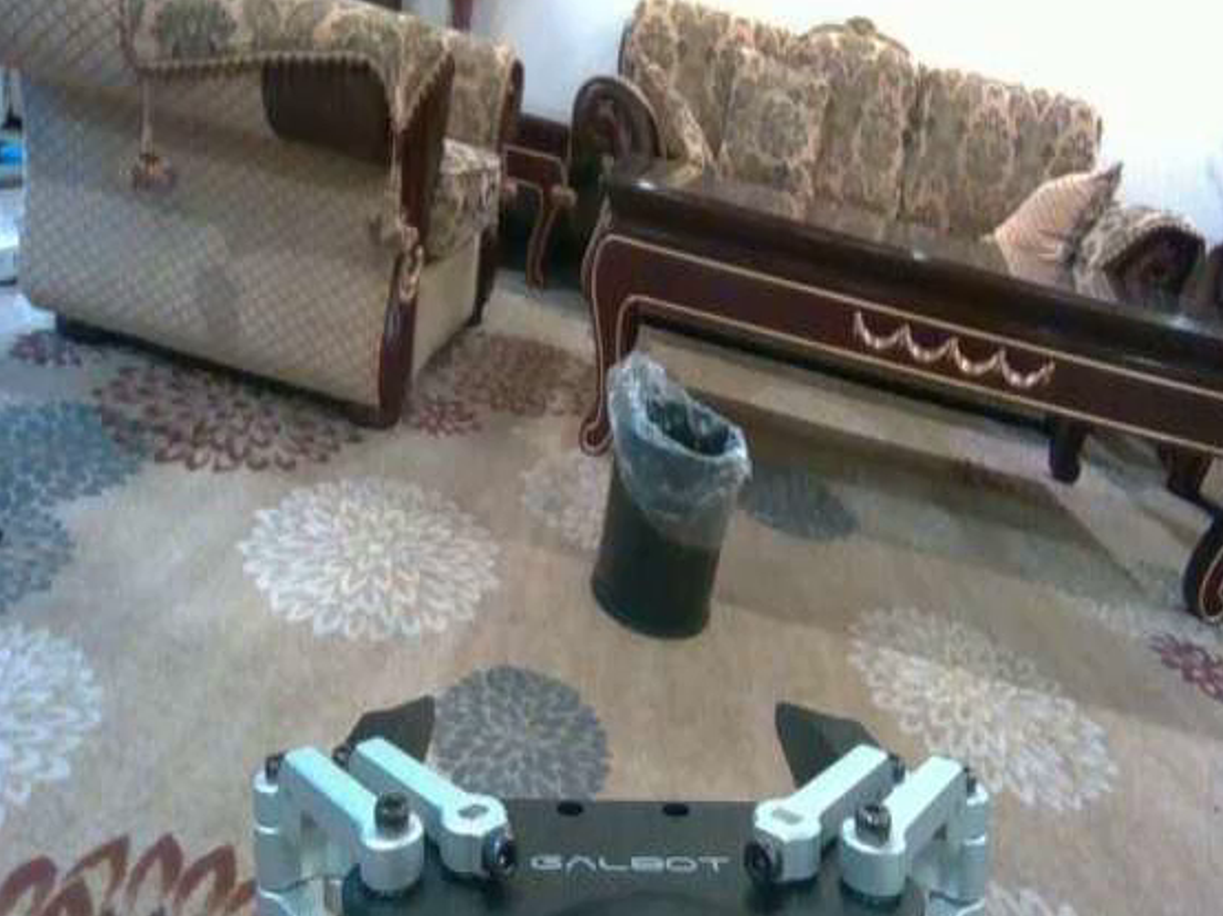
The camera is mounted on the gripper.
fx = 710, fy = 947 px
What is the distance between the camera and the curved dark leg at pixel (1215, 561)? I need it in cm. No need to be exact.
170
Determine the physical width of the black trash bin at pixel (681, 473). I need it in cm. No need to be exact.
21
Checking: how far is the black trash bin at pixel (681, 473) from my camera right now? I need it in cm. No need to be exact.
118
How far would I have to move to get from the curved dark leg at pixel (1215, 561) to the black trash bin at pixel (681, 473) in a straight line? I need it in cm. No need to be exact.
147
